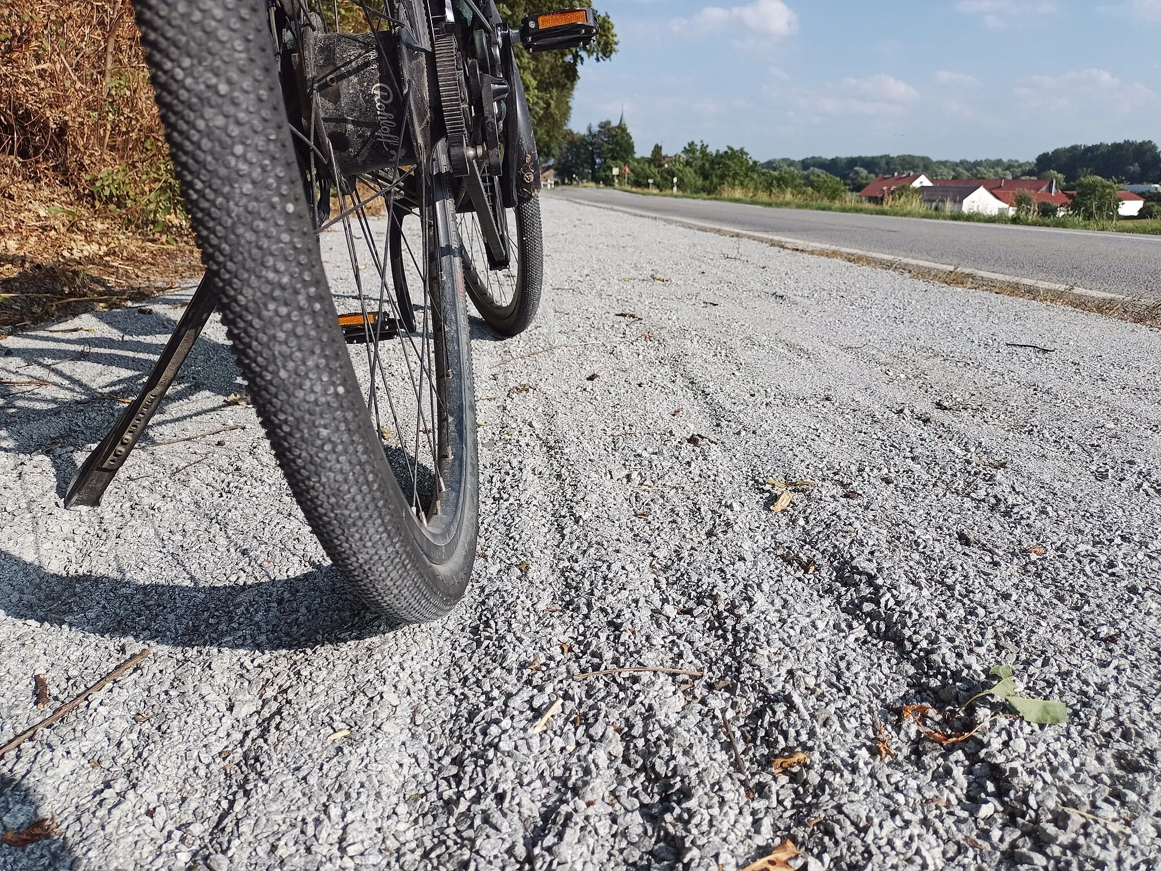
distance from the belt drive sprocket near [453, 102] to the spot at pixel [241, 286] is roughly 20.6 inches
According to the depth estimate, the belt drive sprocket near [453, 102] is 43.6 inches from the camera.
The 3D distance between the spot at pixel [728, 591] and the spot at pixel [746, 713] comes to 6.5 inches.
